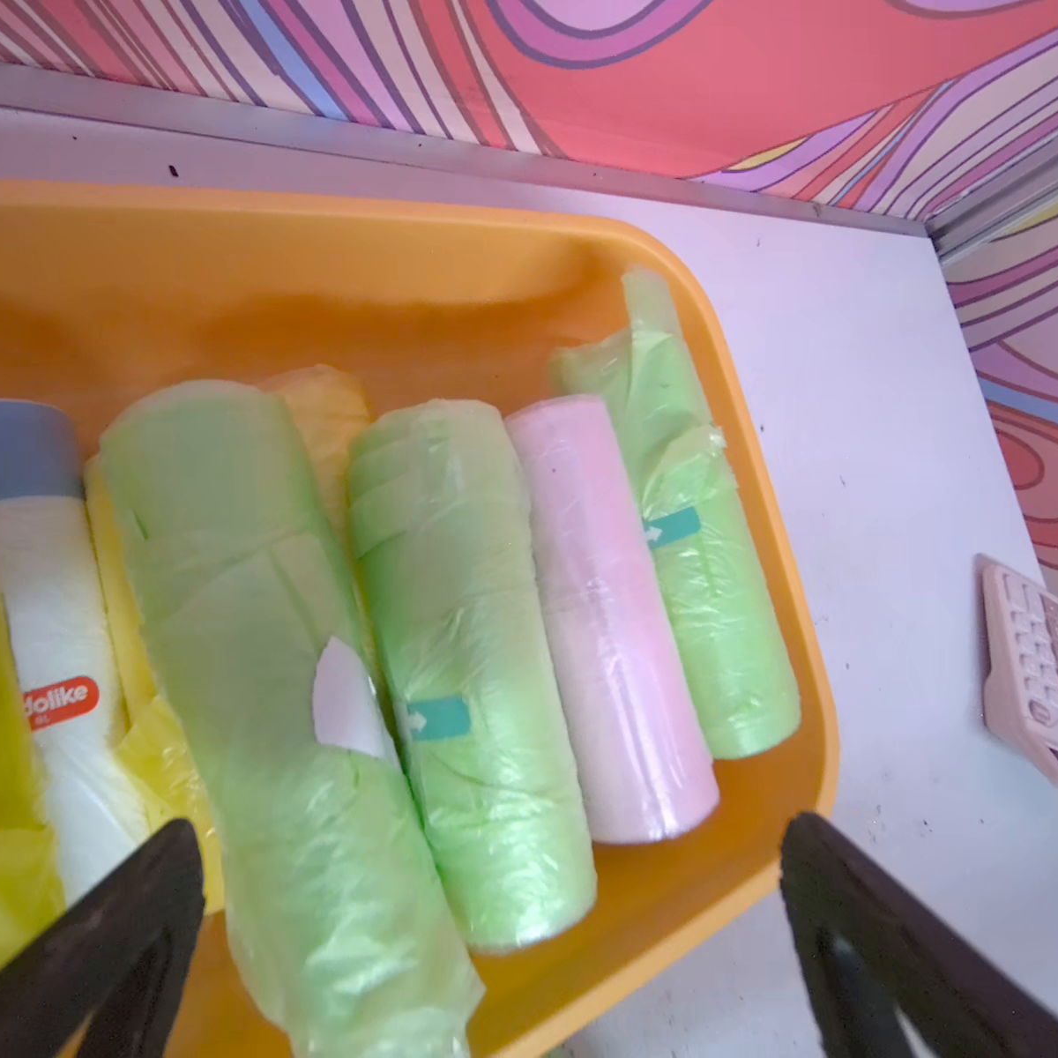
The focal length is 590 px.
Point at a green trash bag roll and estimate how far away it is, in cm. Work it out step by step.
Position in the image: (339, 923)
Edges: (196, 759), (376, 702)
Apparent span = √((376 − 196)² + (759 − 702)²) = 189 px
Physical span ≈ 4.2 cm
Depth = focal length × physical span / apparent span = 590 × 4.2 / 189 = 13.1 cm
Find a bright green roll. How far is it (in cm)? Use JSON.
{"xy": [638, 368], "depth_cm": 21.3}
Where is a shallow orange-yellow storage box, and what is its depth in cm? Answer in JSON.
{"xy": [68, 295], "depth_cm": 18.6}
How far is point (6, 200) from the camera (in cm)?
15.5
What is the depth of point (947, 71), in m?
0.37
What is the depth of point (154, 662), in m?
0.14
